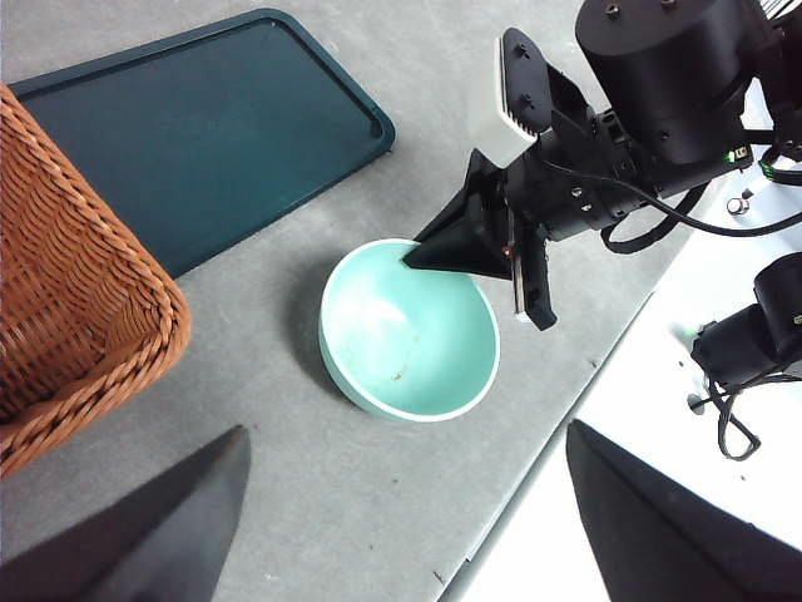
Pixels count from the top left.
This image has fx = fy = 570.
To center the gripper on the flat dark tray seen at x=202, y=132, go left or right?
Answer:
left
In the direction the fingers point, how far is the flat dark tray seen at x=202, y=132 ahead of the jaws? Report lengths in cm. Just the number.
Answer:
32.2
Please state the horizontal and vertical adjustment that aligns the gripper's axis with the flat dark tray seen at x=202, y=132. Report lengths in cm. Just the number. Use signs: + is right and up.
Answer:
-15.1, 4.1
